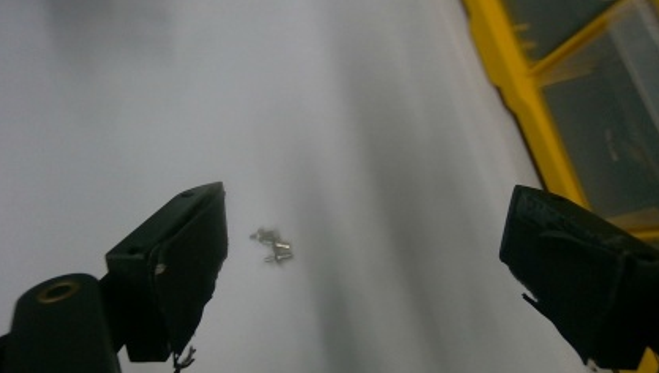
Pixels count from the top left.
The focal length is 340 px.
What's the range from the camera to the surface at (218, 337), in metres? 0.201m
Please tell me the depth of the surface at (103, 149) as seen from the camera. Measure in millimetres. 216mm
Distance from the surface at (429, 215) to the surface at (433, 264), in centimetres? 3.3cm
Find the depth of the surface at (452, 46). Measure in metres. 0.274m
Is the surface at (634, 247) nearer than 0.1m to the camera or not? Yes
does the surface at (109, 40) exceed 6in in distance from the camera Yes
